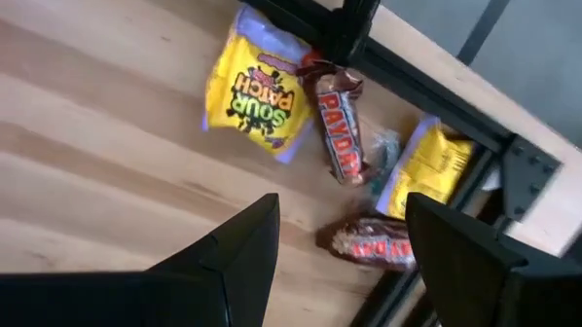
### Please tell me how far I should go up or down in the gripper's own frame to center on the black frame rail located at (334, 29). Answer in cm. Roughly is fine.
In the tool frame, the vertical correction needed to align with the black frame rail located at (334, 29) is 6cm up.

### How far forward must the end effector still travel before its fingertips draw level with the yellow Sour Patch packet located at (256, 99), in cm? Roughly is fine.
Looks like 9cm.

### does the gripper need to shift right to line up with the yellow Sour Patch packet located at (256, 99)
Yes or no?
no

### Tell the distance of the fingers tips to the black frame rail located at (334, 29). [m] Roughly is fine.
The black frame rail located at (334, 29) is 0.12m away.

